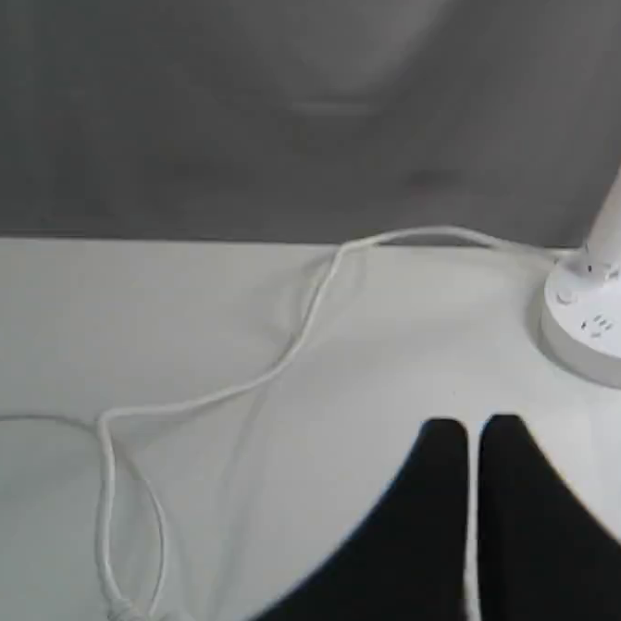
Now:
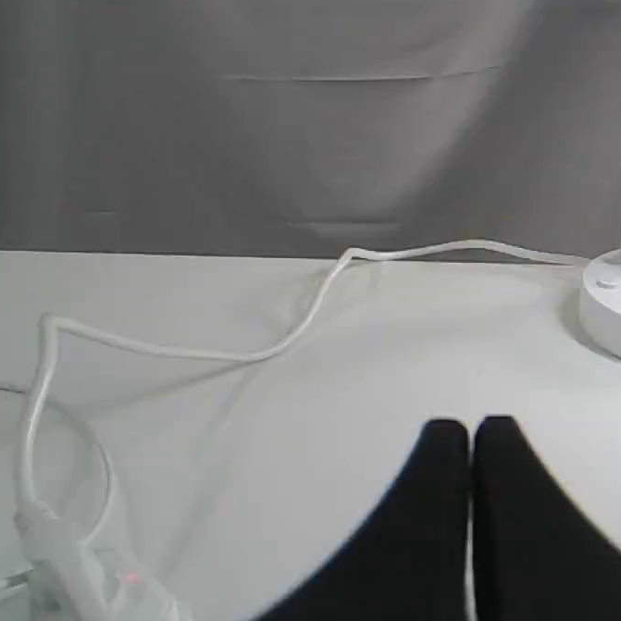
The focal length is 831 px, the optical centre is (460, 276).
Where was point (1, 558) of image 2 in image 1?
[86, 600]
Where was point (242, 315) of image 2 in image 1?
[245, 322]
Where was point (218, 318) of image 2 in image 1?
[225, 326]
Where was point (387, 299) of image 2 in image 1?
[373, 298]
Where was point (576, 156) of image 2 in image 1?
[553, 40]
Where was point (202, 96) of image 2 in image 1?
out of view
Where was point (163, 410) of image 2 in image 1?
[191, 439]
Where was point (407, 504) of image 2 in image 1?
on the gripper
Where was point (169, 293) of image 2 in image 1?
[178, 295]
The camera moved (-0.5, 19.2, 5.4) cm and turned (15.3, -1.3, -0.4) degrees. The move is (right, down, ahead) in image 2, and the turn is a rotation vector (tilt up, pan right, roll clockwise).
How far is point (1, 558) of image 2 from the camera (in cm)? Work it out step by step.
In image 1: (86, 600)
Lens distortion: small
Corrected for the turn = (86, 600) rotated by (-15.3, 1.3, 0.4) degrees = (48, 884)
Shift in y = 884 − 558 = 326 px
Pixels from centre = 884 − 276 = 608 px
Depth = (focal length × move down − pixels from centre × move ahead) ÷ shift = (831 × 19.2 − 608 × 5.4) ÷ 326 = (15955.2 − 3283.2) ÷ 326 = 12672 ÷ 326 = 38.9 cm
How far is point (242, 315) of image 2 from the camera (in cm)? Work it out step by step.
In image 1: (245, 322)
Lens distortion: small
Corrected for the turn = (245, 322) rotated by (-15.3, 1.3, 0.4) degrees = (253, 551)
Shift in y = 551 − 315 = 236 px
Pixels from centre = 551 − 276 = 275 px
Depth = (focal length × move down − pixels from centre × move ahead) ÷ shift = (831 × 19.2 − 275 × 5.4) ÷ 236 = (15955.2 − 1485) ÷ 236 = 14470.2 ÷ 236 = 61.3 cm
